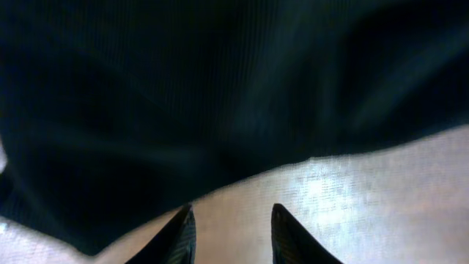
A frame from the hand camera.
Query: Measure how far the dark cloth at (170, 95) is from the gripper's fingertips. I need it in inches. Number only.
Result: 2.3
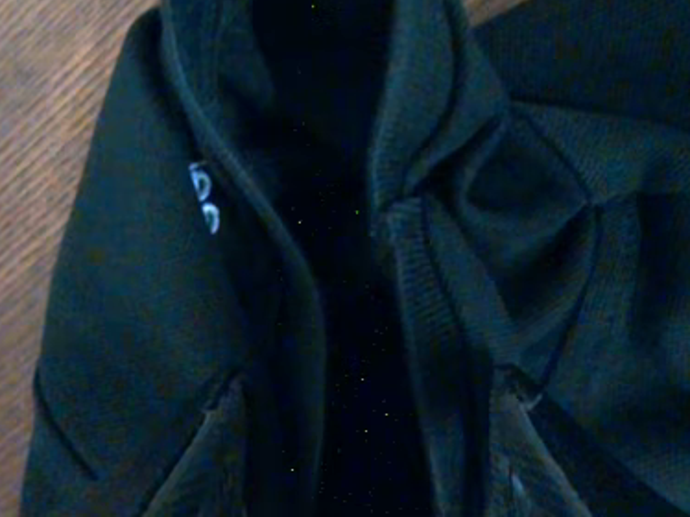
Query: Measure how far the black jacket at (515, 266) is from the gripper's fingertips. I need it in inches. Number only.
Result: 1.5
